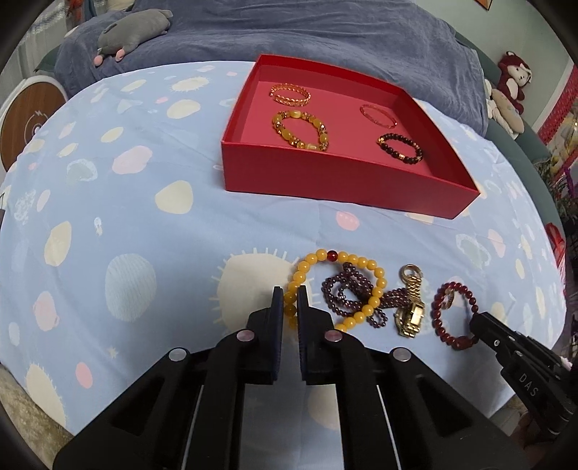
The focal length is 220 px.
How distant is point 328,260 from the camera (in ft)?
0.51

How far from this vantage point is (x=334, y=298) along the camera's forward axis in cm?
13.9

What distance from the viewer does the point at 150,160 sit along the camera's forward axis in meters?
0.17

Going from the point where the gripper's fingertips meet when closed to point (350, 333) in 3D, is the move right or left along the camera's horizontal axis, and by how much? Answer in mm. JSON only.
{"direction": "right", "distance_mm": 40}

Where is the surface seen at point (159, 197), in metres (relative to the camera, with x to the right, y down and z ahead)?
(-0.105, -0.030, 0.156)

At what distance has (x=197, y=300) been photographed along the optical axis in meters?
0.13

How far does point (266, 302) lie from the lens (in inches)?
5.26

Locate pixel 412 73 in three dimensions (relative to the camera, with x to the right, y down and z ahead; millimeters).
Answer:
(584, -768, 723)

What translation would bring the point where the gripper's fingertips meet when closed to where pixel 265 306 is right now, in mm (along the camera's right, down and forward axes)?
(-15, 9, 2)

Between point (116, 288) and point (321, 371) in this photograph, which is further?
point (116, 288)

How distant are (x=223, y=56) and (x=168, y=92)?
553mm

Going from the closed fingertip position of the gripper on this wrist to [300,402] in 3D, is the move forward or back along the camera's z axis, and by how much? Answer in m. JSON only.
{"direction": "back", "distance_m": 0.026}

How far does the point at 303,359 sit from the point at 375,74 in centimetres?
96.9

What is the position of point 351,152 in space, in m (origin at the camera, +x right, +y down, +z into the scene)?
(0.067, -0.089, 0.222)

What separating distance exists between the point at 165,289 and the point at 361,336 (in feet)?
0.43

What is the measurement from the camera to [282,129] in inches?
8.43

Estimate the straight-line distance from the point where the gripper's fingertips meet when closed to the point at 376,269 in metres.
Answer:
0.06

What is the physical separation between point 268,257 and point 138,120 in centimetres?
24.5

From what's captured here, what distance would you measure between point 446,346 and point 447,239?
0.11 m

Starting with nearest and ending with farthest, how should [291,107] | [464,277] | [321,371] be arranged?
[321,371] → [464,277] → [291,107]

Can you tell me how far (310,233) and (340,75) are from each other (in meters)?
0.28

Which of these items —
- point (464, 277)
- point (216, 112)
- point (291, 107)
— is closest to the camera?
point (464, 277)

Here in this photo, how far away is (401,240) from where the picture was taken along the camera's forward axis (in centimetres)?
17.2

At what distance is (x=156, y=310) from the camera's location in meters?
0.12

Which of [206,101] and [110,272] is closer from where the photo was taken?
[110,272]

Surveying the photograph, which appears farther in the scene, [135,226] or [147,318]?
[135,226]

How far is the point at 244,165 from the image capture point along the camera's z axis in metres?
0.14
